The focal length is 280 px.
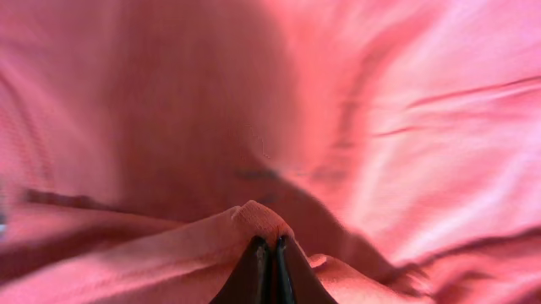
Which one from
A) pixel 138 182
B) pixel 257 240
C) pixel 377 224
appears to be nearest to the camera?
pixel 257 240

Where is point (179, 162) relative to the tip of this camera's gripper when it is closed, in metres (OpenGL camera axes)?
(-0.045, 0.029, -0.039)

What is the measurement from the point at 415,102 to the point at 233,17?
10.7 cm

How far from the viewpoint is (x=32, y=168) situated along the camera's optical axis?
0.126 meters

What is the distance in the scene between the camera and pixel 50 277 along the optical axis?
13.6cm

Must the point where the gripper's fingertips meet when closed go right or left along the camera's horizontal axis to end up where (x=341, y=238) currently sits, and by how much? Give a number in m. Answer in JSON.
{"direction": "right", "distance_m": 0.038}

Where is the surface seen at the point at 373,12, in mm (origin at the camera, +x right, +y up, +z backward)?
(53, 74, -144)

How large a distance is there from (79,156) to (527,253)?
263 mm

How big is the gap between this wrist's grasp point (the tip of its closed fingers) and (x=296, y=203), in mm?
53

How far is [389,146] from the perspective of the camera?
0.494 feet

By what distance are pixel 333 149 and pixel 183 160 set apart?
0.077 meters

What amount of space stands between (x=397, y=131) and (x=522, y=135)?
3.30 inches

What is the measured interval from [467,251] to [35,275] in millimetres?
239

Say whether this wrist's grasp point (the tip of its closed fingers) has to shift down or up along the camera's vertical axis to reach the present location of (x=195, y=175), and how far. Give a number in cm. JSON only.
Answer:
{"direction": "up", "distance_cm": 2.2}

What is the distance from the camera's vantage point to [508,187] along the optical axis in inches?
6.53

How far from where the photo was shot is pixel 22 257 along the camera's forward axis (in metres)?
0.132

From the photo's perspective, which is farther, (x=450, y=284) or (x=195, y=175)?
(x=450, y=284)

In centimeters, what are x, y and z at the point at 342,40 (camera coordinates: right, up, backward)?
(3.6, 5.9, -14.2)

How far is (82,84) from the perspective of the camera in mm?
124

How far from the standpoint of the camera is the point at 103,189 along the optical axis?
0.130 metres

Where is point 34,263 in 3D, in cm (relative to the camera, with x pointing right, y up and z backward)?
(-11.7, -5.4, -13.4)

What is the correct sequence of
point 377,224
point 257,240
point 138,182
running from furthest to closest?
point 377,224, point 138,182, point 257,240

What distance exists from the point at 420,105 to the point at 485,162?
5.5 centimetres

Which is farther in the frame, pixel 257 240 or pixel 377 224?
pixel 377 224

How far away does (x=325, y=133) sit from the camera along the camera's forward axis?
145 mm

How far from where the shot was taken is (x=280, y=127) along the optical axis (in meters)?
0.142
